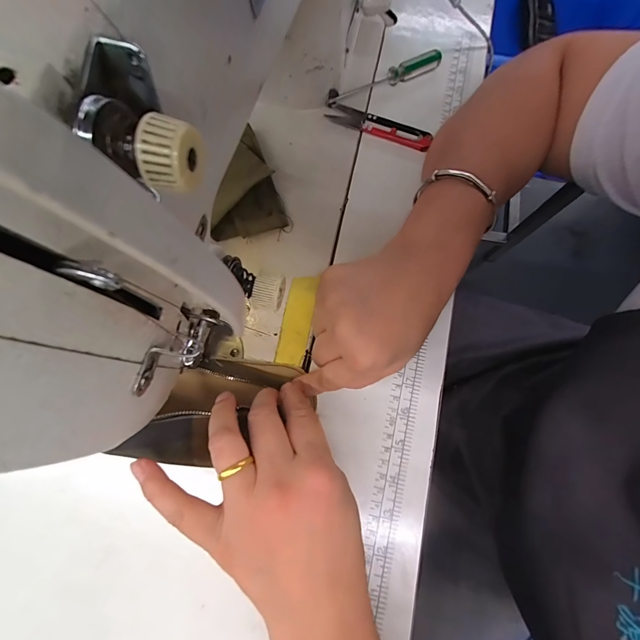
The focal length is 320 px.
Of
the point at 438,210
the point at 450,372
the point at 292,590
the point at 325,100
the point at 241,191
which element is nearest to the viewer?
the point at 292,590

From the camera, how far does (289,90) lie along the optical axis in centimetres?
30.9

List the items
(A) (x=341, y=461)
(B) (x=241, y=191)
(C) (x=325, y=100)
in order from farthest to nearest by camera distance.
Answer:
1. (C) (x=325, y=100)
2. (B) (x=241, y=191)
3. (A) (x=341, y=461)

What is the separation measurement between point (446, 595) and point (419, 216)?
14.32 inches

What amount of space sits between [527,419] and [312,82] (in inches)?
15.31

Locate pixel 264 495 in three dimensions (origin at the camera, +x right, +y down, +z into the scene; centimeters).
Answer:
(-2.9, 9.2, 16.8)

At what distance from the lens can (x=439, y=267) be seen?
21.8 cm

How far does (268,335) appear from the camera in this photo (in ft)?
0.91

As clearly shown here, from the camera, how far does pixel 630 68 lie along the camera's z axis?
20.8 centimetres

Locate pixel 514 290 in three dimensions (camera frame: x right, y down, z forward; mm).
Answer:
(655, -99, 1086)

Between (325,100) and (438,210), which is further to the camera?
(325,100)

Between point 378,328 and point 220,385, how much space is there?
0.460ft

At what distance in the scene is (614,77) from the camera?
21.3 cm

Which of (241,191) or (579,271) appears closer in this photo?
(241,191)

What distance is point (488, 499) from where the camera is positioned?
36.6cm

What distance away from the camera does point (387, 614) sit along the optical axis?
231mm

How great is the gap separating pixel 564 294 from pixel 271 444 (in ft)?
3.91

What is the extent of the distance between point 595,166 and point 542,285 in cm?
96.6

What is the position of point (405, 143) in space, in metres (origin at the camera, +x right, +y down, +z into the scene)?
(0.083, -0.173, 0.316)

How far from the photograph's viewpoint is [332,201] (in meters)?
0.30

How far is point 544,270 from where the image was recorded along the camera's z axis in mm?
1074

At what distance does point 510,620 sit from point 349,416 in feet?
0.97

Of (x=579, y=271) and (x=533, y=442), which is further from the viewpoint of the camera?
(x=579, y=271)
